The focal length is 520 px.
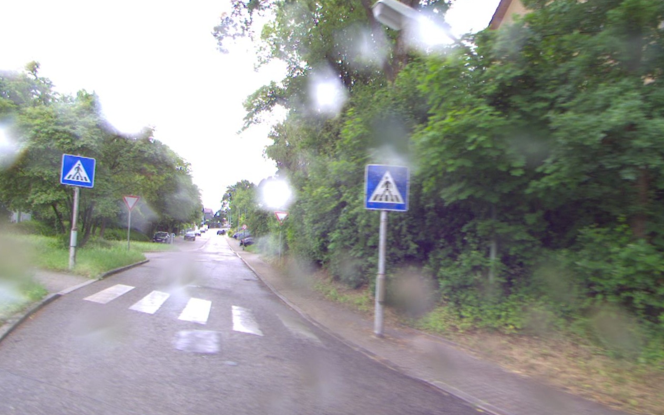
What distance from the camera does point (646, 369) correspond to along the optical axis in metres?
6.94

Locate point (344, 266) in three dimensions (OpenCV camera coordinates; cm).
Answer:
(38, 171, 1547)

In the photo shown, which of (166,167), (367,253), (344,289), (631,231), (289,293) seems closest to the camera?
(631,231)

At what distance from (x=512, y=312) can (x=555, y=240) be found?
176 centimetres

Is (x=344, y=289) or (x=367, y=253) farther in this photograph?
(x=344, y=289)

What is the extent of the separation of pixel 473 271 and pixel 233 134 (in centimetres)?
2238

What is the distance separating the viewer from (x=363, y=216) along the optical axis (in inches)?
462

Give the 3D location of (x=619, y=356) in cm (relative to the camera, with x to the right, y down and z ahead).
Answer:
(426, 212, 734)

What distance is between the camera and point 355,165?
13.5 metres

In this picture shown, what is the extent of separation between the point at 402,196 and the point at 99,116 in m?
13.0

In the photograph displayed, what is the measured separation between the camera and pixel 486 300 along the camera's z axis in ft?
31.1

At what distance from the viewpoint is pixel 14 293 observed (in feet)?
27.8

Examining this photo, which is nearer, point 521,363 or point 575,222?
point 521,363

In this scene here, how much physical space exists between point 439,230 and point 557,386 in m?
4.86

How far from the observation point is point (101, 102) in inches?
749

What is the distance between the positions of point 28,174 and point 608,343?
17.3 metres

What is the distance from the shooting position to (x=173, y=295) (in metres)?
13.4

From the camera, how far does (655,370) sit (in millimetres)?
6808

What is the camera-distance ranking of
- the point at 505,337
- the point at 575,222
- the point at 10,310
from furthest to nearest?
the point at 575,222, the point at 505,337, the point at 10,310

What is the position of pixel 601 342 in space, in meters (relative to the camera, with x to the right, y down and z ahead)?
(4.20, 2.02, 7.74)

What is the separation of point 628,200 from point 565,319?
7.01 feet

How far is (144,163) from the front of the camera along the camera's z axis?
19.3 m

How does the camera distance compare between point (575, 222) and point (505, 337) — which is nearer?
point (505, 337)
